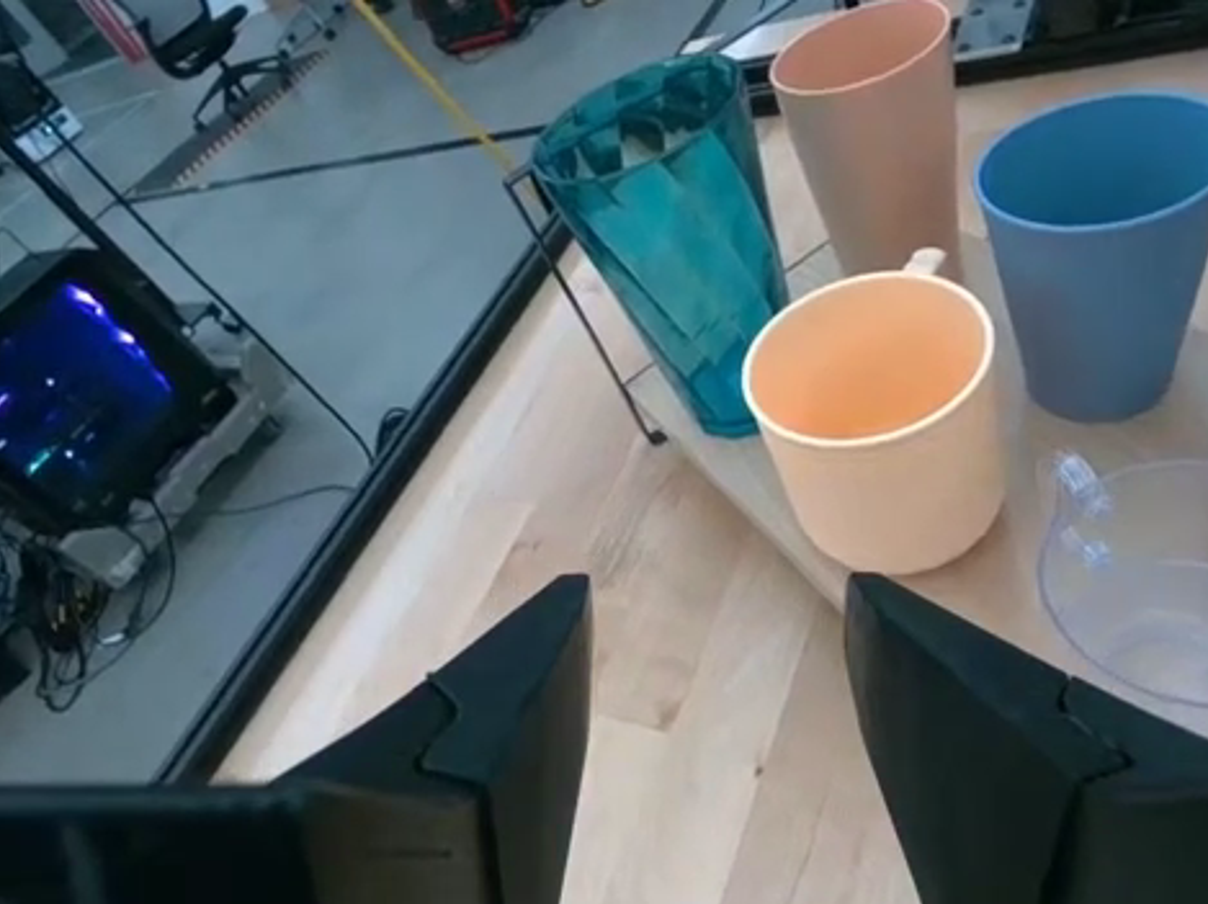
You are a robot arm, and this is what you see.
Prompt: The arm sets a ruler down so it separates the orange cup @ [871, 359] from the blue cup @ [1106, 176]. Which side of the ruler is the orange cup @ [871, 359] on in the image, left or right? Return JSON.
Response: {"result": "left"}

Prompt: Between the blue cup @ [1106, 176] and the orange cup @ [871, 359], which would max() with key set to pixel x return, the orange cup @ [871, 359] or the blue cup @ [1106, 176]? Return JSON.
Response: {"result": "the blue cup"}

